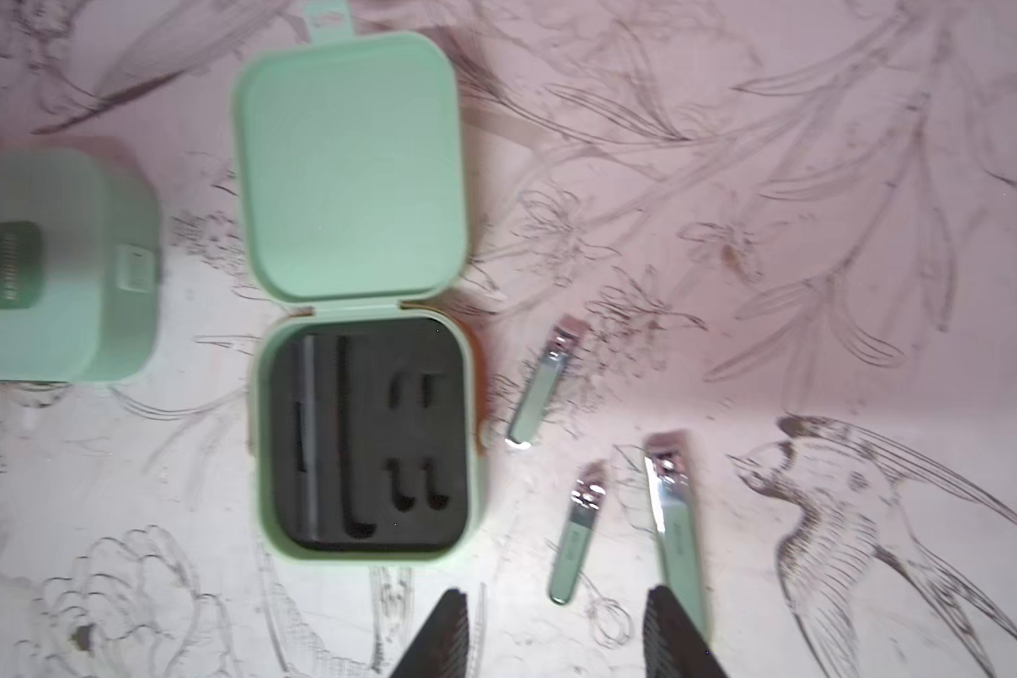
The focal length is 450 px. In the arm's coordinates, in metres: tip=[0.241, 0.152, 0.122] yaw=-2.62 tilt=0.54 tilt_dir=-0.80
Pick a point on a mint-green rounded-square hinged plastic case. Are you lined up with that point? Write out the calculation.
Mint-green rounded-square hinged plastic case: pixel (348, 146)
Spot straight below the gripper: (594, 490)
Gap right in the picture ≈ -0.117 m
Gap up in the picture ≈ 0.151 m
Picture right, in the arm's axes = (cos(yaw), sin(yaw)) = (cos(-2.62), sin(-2.62)) = (-0.867, -0.498)
Picture up, in the arm's axes = (-sin(yaw), cos(yaw)) = (0.498, -0.867)
Move = gap right · picture right + gap up · picture up = -0.117 · (-0.867, -0.498) + 0.151 · (0.498, -0.867) = (0.177, -0.073) m
Goal = tip + move = (0.241, 0.152) + (0.177, -0.073) = (0.418, 0.079) m
Length of the move = √(0.177² + (-0.073)²) = 0.191 m
Lined up (within 0.02 m)? 0.191 ≥ 0.02, so no
